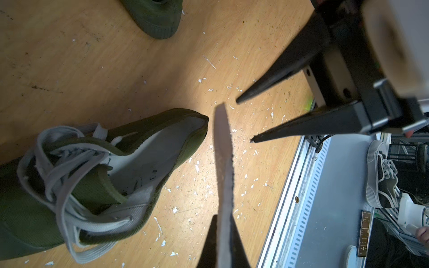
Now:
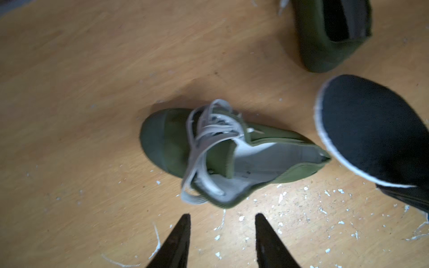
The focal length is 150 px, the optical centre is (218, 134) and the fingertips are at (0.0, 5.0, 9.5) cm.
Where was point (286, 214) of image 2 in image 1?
[208, 175]
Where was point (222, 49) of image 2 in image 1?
[21, 49]
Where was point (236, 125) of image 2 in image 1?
[94, 146]
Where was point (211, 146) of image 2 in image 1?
[71, 191]
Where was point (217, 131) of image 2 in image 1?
[70, 169]
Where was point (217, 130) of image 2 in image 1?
[71, 168]
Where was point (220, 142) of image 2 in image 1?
[83, 177]
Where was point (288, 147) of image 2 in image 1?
[176, 125]
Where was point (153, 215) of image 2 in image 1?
out of view
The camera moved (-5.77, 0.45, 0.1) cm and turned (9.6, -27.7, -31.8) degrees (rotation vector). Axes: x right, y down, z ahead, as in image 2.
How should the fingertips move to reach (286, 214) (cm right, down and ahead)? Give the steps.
Match in image 1: (208, 175)
Lens distortion: small
Without the rotation = (208, 175) rotated by (-9.6, 27.7, 31.8) degrees = (251, 214)
Shift in x = 251 − 286 = -35 px
Pixels from centre = 251 − 218 = 33 px
Depth = (focal length × move right − pixels from centre × move ahead) ÷ shift = (150 × (-5.77) − 33 × 0.1) ÷ (-35) = (-865.5 − 3.3) ÷ (-35) = -868.8 ÷ (-35) = 24.8 cm
Right of the camera ≈ 11.2 cm
Down from the camera ≈ 12.3 cm
Offset = (right, down, depth) − fingertips = (11.2, 12.3, 24.8) − (0.0, 5.0, 9.5) = (11.2, 7.3, 15.3) cm
Between the fingers? no
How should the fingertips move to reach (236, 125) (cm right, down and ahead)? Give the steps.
Match in image 1: (94, 146)
Lens distortion: small
Without the rotation = (94, 146) rotated by (-9.6, 27.7, 31.8) degrees = (187, 130)
Shift in x = 187 − 236 = -49 px
Pixels from centre = 187 − 218 = -31 px
Depth = (focal length × move right − pixels from centre × move ahead) ÷ shift = (150 × (-5.77) − (-31) × 0.1) ÷ (-49) = (-865.5 − (-3.1)) ÷ (-49) = -862.4 ÷ (-49) = 17.6 cm
Right of the camera = (x − centre x) × depth ÷ focal length = (236 − 218) × 17.6 ÷ 150 = 2.1 cm
Down from the camera = (y − centre y) × depth ÷ focal length = (125 − 134) × 17.6 ÷ 150 = -1.1 cm
Offset = (right, down, depth) − fingertips = (2.1, -1.1, 17.6) − (0.0, 5.0, 9.5) = (2.1, -6.1, 8.1) cm
Between the fingers? no
